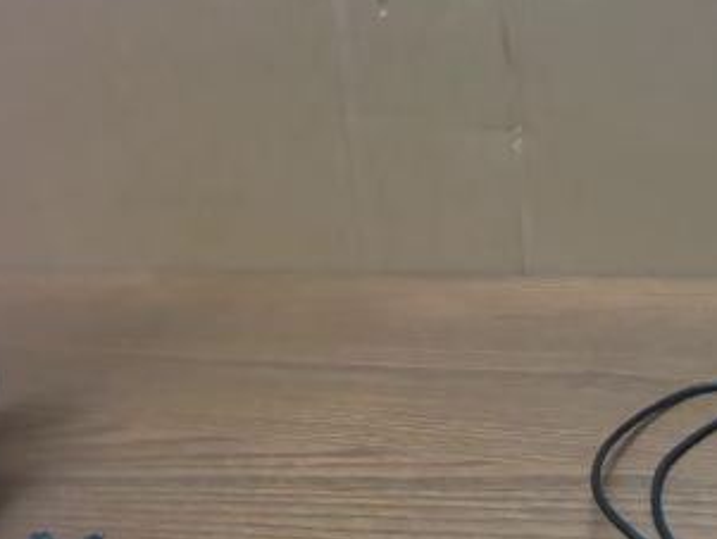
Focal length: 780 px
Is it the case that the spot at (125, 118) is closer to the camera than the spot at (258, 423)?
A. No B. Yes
A
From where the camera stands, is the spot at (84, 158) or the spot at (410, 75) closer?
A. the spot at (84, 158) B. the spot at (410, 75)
B
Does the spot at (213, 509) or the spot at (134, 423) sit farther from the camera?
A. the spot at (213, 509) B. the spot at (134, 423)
B
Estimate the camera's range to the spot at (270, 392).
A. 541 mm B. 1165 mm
A
